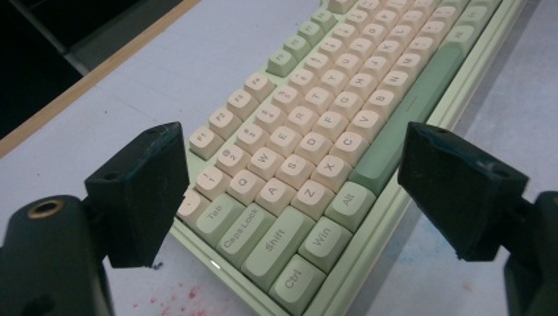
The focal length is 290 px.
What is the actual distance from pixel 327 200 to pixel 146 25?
178.3cm

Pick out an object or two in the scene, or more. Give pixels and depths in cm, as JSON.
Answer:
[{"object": "keyboard", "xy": [316, 132], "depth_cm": 17.7}]

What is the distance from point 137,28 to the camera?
5.057 feet

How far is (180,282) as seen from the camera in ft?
0.568

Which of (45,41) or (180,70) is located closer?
(180,70)

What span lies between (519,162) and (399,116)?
7.0cm

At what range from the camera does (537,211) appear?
0.209 feet

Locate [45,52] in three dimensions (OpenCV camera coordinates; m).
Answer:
(-1.065, -0.485, 1.290)

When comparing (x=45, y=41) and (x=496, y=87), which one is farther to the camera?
(x=45, y=41)

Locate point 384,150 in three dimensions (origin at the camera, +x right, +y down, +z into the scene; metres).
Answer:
(0.057, -0.004, 0.155)

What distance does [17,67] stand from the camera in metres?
1.268

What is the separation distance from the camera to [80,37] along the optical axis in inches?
53.54

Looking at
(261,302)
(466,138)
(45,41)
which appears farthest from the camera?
(45,41)

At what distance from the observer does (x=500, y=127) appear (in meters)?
0.173

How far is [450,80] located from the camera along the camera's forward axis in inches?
7.11

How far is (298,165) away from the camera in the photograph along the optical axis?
16.2 centimetres

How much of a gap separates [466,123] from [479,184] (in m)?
0.134

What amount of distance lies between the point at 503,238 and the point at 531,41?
21.1 cm
